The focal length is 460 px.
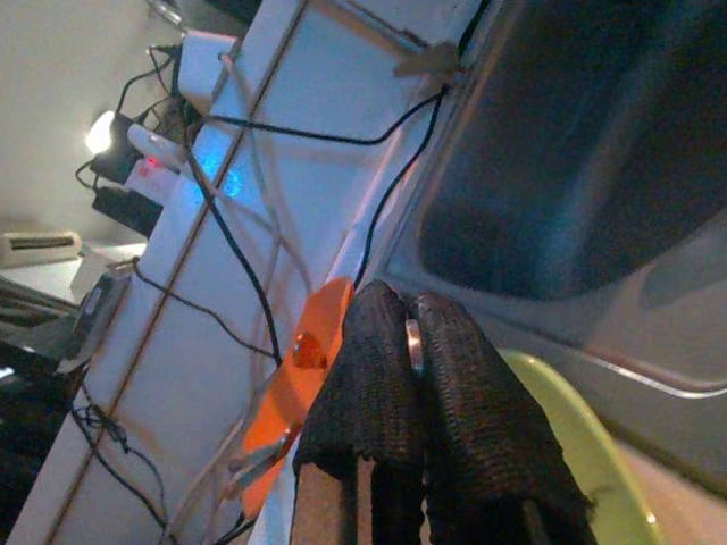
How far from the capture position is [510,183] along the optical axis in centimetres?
49.2

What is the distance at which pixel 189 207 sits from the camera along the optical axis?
1.639 ft

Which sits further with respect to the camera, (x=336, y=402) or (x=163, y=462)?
(x=163, y=462)

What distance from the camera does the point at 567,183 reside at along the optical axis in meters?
0.50

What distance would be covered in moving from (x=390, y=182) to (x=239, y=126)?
182mm

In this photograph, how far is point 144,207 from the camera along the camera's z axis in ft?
1.80

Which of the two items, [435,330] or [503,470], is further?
[435,330]

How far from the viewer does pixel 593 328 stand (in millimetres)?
182

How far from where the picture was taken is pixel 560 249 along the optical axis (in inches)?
19.08

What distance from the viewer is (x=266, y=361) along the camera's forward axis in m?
0.54

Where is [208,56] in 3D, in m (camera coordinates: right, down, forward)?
(-0.170, -0.228, 0.474)

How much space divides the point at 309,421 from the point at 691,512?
0.405ft

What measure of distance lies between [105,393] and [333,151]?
0.38m

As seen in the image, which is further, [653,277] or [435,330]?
[653,277]

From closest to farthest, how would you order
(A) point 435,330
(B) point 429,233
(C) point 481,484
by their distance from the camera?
(C) point 481,484 < (A) point 435,330 < (B) point 429,233

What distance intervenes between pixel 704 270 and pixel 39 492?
634 millimetres

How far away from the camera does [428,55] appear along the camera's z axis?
1.556 feet

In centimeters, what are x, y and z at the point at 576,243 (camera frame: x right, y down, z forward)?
(21.4, -3.3, 48.1)

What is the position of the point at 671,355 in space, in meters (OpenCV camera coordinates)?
(0.097, 0.026, 0.149)

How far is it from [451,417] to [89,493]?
1.994 feet

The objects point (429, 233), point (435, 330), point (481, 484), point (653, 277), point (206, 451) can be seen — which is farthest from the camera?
point (206, 451)

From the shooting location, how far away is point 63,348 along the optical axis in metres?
0.57
